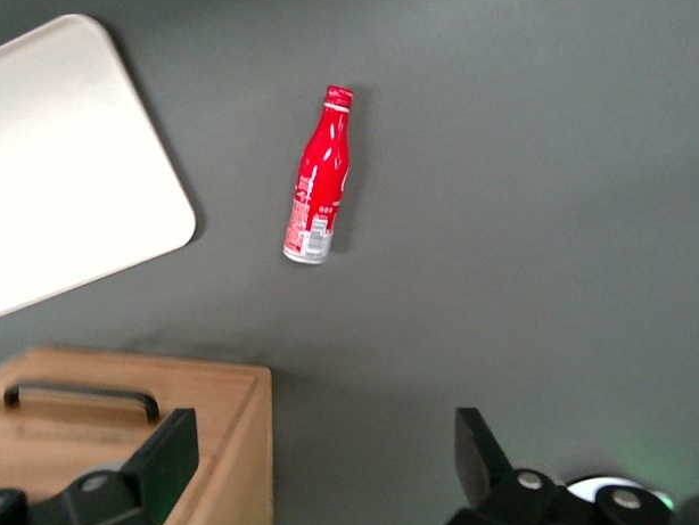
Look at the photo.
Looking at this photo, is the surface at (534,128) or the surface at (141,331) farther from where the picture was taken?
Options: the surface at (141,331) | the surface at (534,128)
the surface at (141,331)
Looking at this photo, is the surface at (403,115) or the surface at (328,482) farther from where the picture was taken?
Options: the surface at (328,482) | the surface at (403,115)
the surface at (328,482)
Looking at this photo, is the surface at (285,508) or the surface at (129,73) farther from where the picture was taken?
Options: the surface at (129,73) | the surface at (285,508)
the surface at (285,508)
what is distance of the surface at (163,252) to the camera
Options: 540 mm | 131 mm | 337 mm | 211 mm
540 mm
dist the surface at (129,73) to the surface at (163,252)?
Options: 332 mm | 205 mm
205 mm
